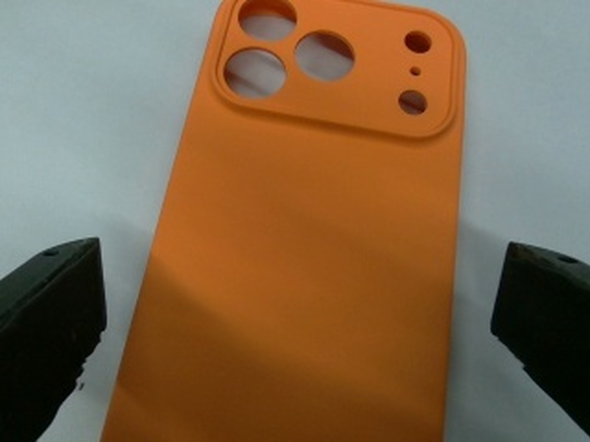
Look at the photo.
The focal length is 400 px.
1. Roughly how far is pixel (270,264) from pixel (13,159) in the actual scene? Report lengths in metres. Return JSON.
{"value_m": 0.080}
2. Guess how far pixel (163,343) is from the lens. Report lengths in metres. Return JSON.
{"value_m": 0.092}
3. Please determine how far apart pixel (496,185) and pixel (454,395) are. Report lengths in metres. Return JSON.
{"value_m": 0.059}
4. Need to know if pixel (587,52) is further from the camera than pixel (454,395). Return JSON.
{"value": true}
